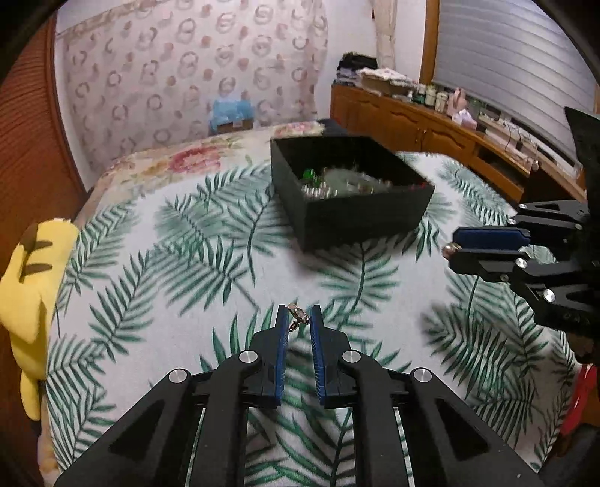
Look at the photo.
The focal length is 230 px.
farther from viewpoint the blue pack at pixel (232, 112) vs the wooden sideboard at pixel (424, 127): the blue pack
camera depth of the palm-leaf bedspread at pixel (156, 270): 18 cm
farther from camera (the spot at (295, 216) vs the spot at (249, 106)): the spot at (249, 106)
